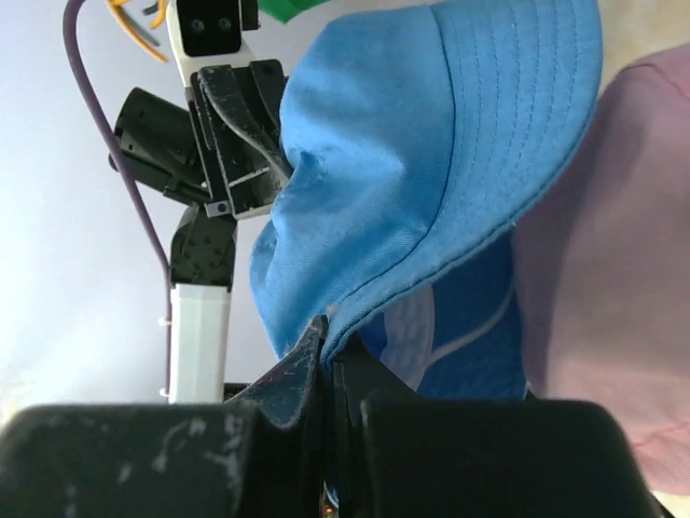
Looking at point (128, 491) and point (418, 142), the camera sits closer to point (128, 491).
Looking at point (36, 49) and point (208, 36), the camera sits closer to point (208, 36).
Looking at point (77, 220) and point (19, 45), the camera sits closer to point (19, 45).
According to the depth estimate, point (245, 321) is 75.0 centimeters from the camera.
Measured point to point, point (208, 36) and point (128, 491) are 31.2 centimeters apart.
